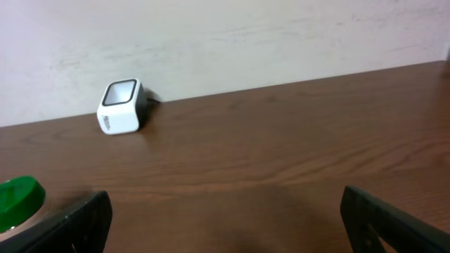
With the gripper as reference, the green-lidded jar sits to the left.
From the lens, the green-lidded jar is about 0.244 meters away.
